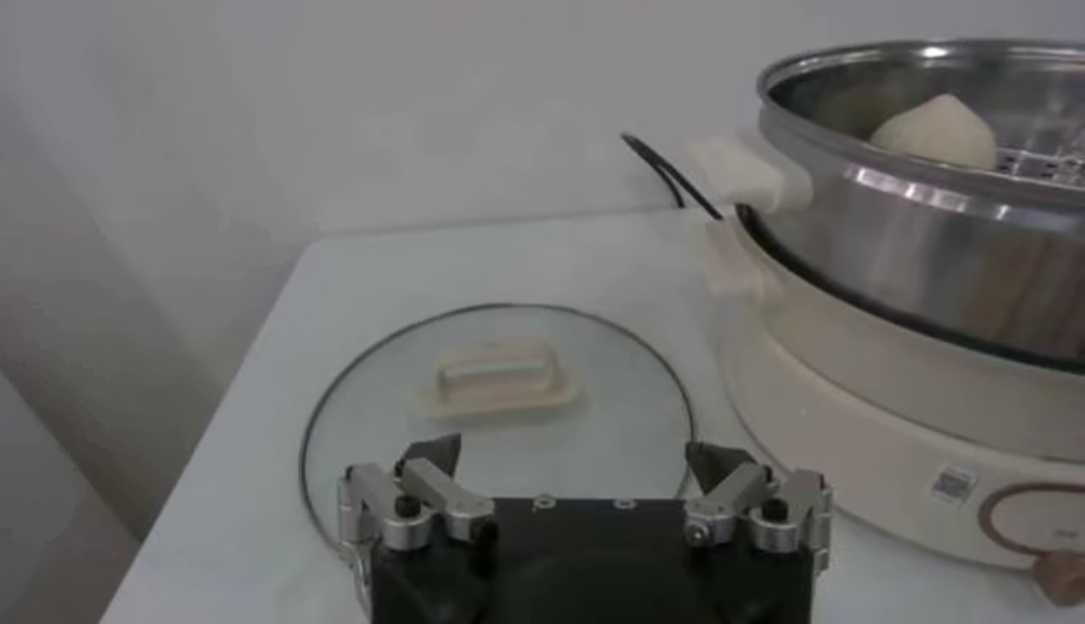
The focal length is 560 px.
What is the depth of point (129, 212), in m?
0.597
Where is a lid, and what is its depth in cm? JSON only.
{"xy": [536, 380], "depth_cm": 37.8}
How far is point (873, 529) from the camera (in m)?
0.323
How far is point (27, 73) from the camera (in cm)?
51.7
